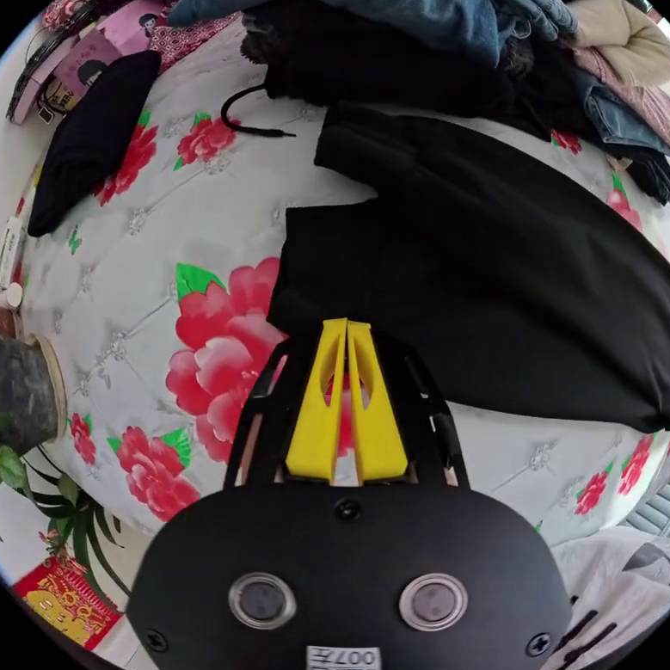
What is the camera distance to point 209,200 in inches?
6.83

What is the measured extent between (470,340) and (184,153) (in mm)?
316

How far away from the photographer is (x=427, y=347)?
0.165 meters

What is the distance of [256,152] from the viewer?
0.170 m

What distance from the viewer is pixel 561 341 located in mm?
152

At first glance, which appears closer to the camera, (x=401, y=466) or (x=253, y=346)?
(x=401, y=466)

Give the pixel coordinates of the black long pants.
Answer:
(497, 273)

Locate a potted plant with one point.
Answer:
(7, 392)

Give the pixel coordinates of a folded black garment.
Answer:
(84, 144)

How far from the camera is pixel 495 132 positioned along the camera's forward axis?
0.154 m

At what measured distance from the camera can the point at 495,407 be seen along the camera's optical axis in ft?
0.524

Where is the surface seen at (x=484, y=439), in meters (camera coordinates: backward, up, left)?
(-0.167, -0.089, -0.122)

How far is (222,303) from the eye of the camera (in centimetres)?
17.5

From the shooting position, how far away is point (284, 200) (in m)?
0.169

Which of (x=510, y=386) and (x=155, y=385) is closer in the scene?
(x=510, y=386)

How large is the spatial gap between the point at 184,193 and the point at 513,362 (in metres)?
0.319

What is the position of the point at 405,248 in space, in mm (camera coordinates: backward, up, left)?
(-167, 64, -52)

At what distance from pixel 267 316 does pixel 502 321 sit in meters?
0.177

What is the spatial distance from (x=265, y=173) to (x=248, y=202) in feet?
0.097

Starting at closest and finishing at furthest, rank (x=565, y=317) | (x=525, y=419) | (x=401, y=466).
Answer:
(x=401, y=466)
(x=565, y=317)
(x=525, y=419)
